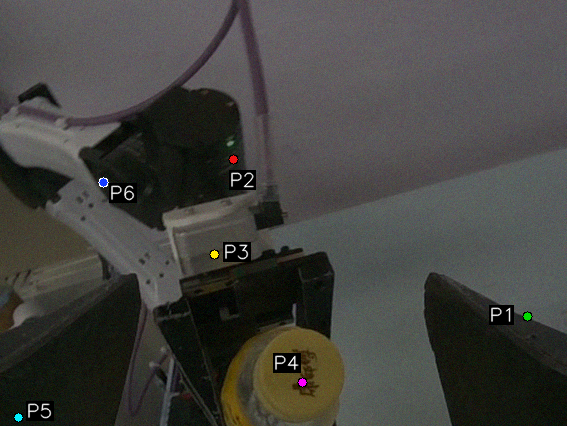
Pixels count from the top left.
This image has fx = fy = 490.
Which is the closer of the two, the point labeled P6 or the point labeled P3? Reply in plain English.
Closer: the point labeled P3

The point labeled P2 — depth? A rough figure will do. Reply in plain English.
Maybe 13 inches.

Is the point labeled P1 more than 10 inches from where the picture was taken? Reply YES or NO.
YES

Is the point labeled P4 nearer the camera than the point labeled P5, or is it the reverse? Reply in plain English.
Should be the point labeled P5.

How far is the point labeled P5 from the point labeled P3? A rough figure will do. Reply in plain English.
They're about 7 inches apart.

